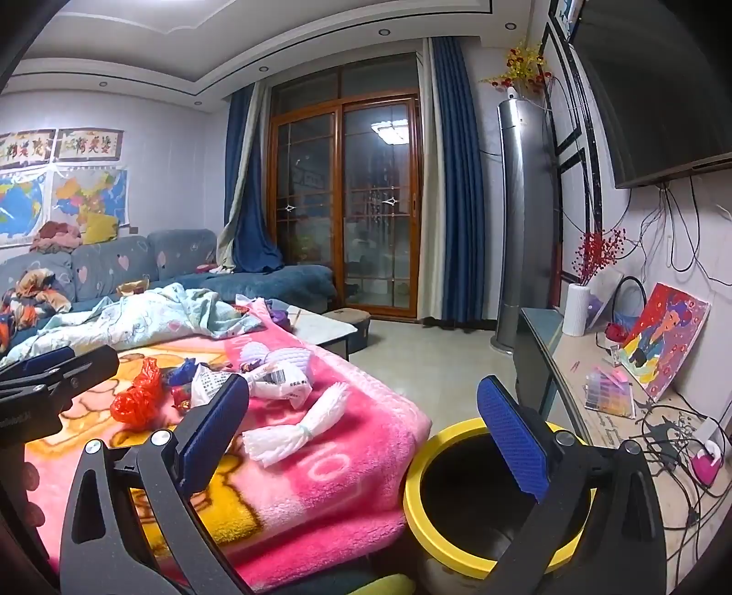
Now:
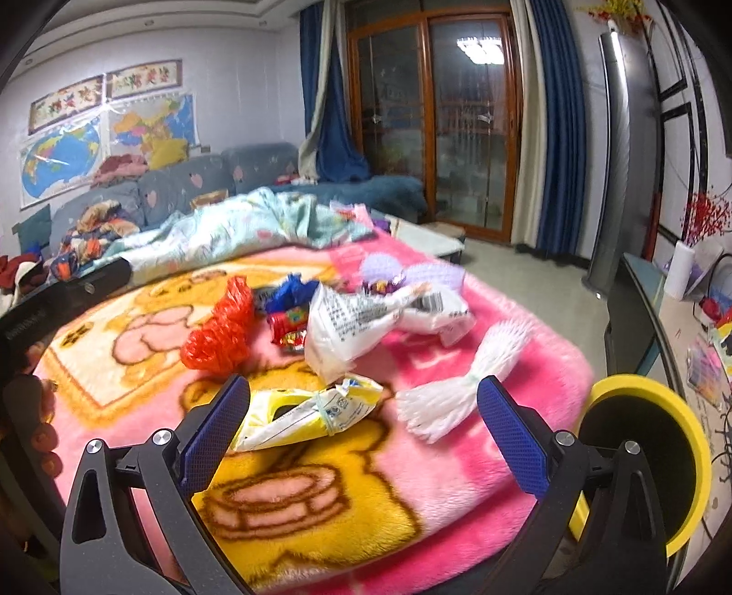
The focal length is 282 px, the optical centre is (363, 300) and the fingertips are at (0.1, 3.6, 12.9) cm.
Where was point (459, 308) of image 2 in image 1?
[297, 379]
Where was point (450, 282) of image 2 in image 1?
[298, 361]
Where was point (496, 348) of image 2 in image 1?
[323, 405]
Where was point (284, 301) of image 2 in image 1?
[181, 378]
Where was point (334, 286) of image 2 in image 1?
[219, 367]
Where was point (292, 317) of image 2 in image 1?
[186, 389]
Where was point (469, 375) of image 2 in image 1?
[299, 424]
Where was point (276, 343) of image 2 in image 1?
[175, 407]
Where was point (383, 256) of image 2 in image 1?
[256, 344]
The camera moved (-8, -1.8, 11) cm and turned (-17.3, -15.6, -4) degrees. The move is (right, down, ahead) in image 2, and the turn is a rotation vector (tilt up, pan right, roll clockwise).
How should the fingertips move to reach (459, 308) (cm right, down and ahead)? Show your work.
Same point in image 1: (297, 379)
Lens distortion: too large to triangulate
Depth by eye ≈ 25.4 cm
Right of the camera ≈ 9.0 cm
Down from the camera ≈ 0.8 cm
Offset = (right, down, depth) − fingertips = (9.0, 0.8, 25.4) − (0.1, 3.6, 12.9) = (8.9, -2.8, 12.5) cm
Between the fingers? no
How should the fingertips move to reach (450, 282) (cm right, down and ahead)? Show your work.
Same point in image 1: (298, 361)
Lens distortion: too large to triangulate
Depth by eye ≈ 29.3 cm
Right of the camera ≈ 9.3 cm
Down from the camera ≈ -1.9 cm
Offset = (right, down, depth) − fingertips = (9.3, -1.9, 29.3) − (0.1, 3.6, 12.9) = (9.2, -5.5, 16.4) cm
Between the fingers? no
